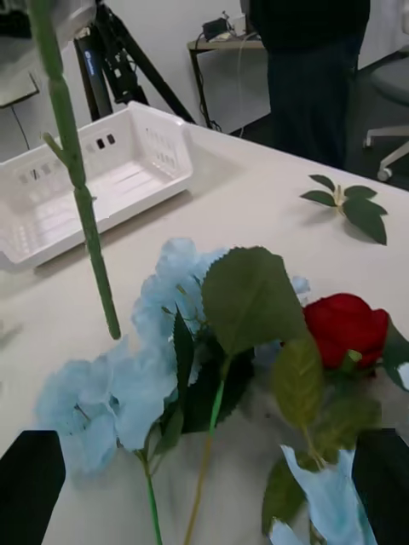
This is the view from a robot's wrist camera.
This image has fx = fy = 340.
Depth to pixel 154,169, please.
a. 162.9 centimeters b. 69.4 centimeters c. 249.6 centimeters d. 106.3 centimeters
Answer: b.
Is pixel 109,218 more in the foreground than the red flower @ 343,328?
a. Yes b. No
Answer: b.
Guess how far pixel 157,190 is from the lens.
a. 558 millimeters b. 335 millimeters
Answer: a.
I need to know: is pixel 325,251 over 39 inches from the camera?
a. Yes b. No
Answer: b.
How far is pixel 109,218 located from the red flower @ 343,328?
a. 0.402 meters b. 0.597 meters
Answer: a.
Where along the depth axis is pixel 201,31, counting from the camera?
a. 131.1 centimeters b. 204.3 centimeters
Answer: b.
